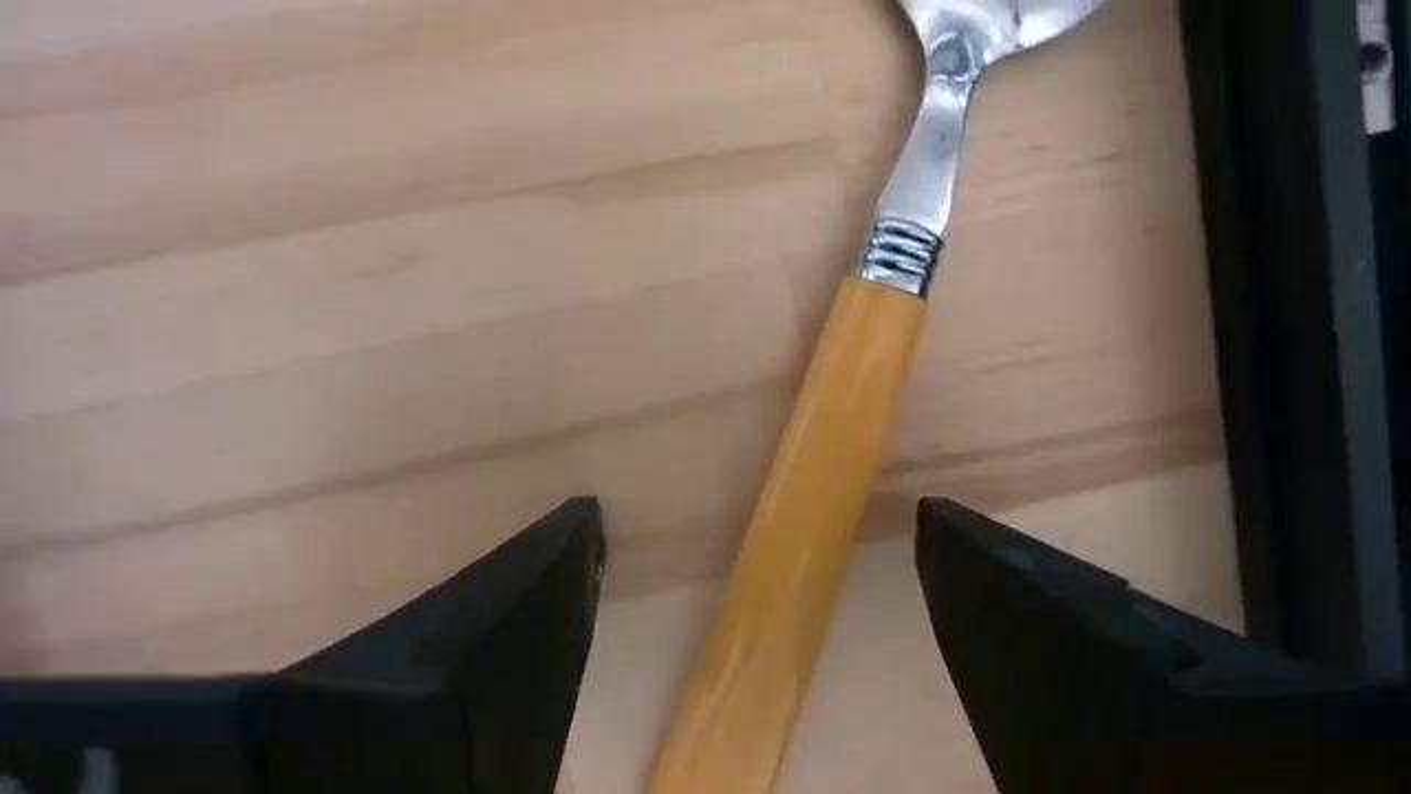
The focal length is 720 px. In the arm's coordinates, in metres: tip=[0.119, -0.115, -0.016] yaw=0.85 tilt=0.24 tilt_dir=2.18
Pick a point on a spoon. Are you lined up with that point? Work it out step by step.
Spoon: at (849, 398)
Going straight down, the gripper lands at: (770, 522)
Error right in the picture ≈ 0.010 m
Error up in the picture ≈ 0.020 m
Picture right, in the arm's axes = (cos(yaw), sin(yaw)) = (cos(0.85), sin(0.85)) = (0.660, 0.751)
Picture up, in the arm's axes = (-sin(yaw), cos(yaw)) = (-0.751, 0.660)
Move = error right × picture right + error up × picture up = 0.010 × (0.660, 0.751) + 0.020 × (-0.751, 0.660) = (-0.008, 0.021) m
Target = tip + move = (0.119, -0.115) + (-0.008, 0.021) = (0.111, -0.094) m
Distance to move = √((-0.008)² + 0.021²) = 0.022 m
Lined up (within 0.02 m)? 0.022 ≥ 0.02, so no
